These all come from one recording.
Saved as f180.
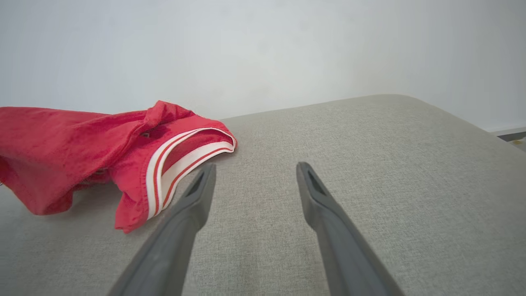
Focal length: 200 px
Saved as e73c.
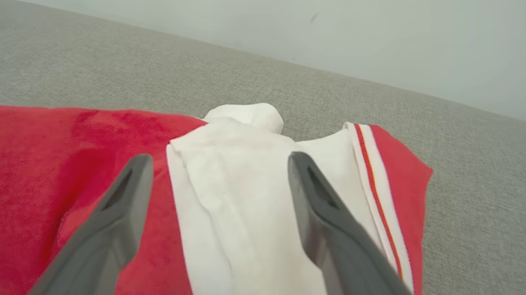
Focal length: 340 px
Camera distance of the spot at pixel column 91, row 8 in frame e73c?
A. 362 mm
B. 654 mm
B.
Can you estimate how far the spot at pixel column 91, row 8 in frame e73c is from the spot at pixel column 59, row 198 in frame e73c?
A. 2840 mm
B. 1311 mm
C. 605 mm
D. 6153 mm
C.
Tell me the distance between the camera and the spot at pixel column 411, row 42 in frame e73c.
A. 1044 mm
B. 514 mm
B.
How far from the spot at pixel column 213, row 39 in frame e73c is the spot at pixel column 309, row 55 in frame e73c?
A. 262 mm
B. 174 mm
B.
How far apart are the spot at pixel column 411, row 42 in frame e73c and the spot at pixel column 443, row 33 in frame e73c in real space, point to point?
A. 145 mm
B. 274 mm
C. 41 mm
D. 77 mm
C.
